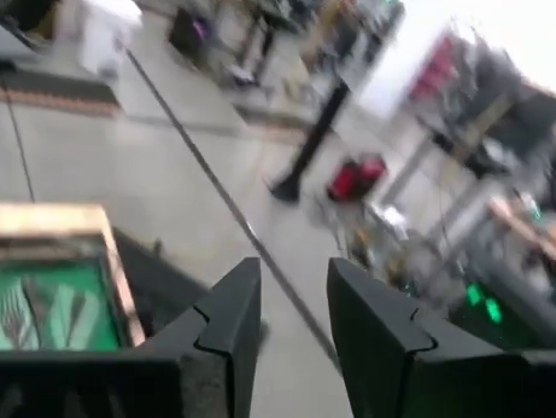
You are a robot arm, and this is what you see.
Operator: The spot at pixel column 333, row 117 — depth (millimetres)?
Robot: 2858 millimetres.
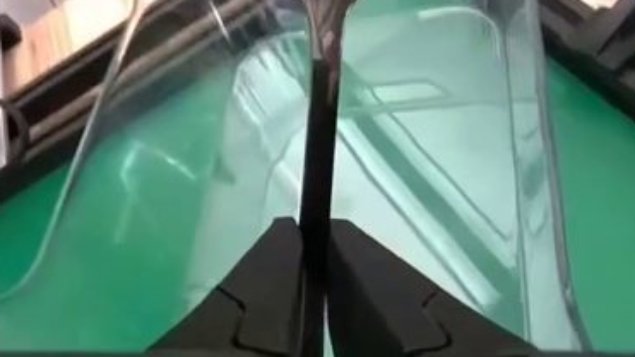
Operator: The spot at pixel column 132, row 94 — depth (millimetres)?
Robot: 348 millimetres.
